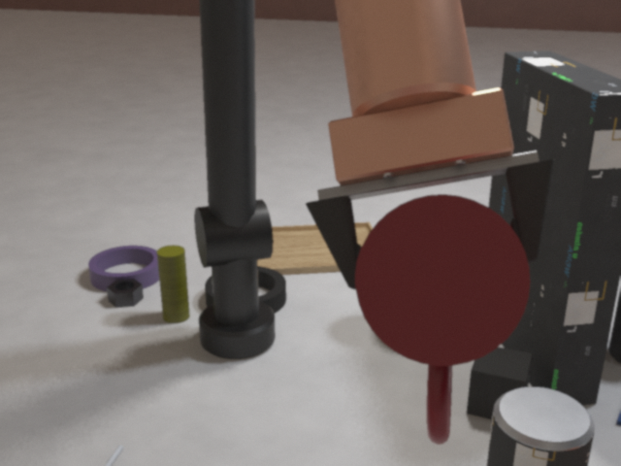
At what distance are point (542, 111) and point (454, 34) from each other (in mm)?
397

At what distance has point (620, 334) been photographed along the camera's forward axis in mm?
803

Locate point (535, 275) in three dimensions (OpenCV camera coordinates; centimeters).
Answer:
(22.8, 4.3, 75.3)

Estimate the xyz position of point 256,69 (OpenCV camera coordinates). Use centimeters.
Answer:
(-16.6, -50.4, 228.3)

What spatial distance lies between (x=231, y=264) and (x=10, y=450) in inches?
10.94

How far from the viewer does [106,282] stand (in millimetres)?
963

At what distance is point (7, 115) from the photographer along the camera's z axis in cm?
178.5

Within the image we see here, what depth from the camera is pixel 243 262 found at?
79.5 centimetres

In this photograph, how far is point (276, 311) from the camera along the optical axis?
91.7cm

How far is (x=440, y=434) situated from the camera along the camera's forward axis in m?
0.325

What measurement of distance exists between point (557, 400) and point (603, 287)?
163mm

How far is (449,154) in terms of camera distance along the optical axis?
0.346 meters

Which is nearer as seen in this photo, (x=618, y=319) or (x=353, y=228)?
(x=353, y=228)

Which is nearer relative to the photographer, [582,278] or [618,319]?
[582,278]

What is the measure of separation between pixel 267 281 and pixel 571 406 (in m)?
0.480

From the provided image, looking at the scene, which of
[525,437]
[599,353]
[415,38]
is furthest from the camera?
[599,353]

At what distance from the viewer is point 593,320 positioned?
2.320 feet
